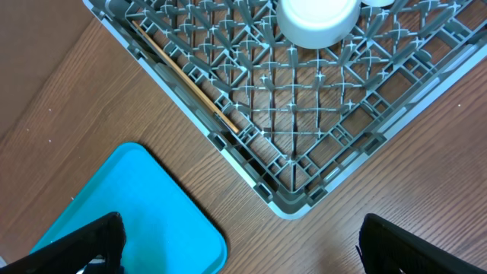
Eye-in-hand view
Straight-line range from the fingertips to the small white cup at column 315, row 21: 0.30 m.
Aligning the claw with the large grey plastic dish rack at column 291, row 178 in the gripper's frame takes 0.08 m to the right and 0.16 m down.
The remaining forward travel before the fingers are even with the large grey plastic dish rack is 0.26 m.
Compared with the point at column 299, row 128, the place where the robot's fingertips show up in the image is lower.
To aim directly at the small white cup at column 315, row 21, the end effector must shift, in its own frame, up.
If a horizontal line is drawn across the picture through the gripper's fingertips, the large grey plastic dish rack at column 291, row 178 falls above it.
